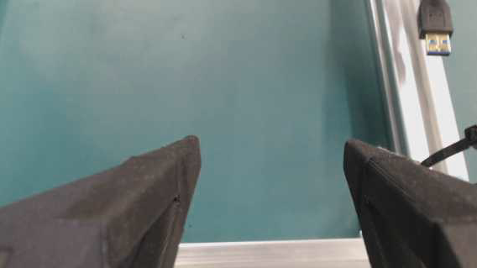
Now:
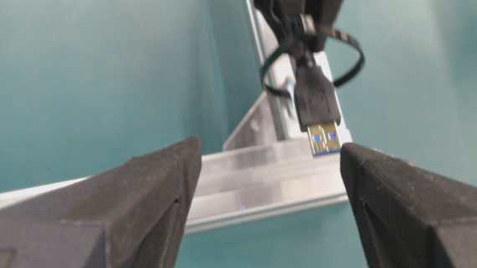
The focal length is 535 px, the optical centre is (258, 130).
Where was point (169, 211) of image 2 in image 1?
on the gripper
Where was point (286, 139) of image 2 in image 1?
hidden
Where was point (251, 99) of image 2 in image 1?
hidden
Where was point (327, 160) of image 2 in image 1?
hidden
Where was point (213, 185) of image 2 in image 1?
[351, 267]
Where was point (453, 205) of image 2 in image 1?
on the gripper
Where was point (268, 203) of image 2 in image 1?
out of view
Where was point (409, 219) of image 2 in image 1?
on the gripper
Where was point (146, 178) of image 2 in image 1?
on the gripper
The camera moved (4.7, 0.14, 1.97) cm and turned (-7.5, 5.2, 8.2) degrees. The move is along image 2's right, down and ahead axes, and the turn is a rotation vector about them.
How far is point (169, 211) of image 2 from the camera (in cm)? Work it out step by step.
Same point in image 1: it moves with the camera, so can't triangulate
Estimated depth ≈ 13.7 cm
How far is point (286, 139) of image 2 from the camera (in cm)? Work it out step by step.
Same point in image 1: hidden, so can't triangulate
Estimated depth ≈ 25.1 cm
